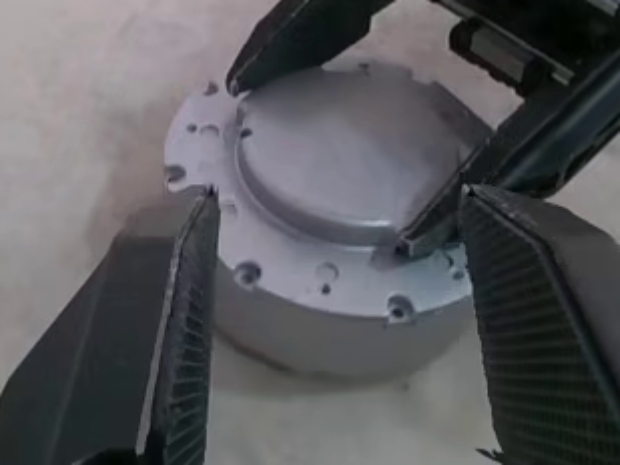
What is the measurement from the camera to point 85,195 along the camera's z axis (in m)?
0.22

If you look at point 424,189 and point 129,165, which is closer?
point 424,189

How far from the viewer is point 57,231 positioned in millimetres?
206

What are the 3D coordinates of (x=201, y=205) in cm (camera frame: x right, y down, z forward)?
(-1.3, -0.3, 9.8)

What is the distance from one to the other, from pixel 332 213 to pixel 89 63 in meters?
0.12

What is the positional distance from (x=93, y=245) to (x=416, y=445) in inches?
3.70

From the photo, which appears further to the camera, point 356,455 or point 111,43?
point 111,43

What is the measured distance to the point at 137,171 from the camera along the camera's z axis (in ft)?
0.74

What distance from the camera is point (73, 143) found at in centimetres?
22.8

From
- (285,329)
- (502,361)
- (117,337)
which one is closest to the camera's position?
(117,337)

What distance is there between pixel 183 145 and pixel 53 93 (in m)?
0.07

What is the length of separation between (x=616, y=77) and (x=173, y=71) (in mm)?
139

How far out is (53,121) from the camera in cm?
23.2

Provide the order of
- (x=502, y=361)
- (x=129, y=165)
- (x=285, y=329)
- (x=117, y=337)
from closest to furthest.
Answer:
(x=117, y=337) < (x=502, y=361) < (x=285, y=329) < (x=129, y=165)

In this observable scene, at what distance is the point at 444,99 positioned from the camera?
0.693 feet

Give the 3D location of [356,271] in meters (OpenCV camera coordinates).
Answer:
(0.010, 0.008, 0.174)

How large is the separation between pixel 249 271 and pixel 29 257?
63 millimetres

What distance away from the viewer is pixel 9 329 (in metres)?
0.18

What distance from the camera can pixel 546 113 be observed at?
0.18 meters

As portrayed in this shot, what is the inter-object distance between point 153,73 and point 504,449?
192 mm

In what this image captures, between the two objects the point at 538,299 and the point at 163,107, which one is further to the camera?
the point at 163,107

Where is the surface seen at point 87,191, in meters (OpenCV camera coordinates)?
(-0.062, -0.011, 0.217)

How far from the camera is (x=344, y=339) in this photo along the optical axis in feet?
0.57
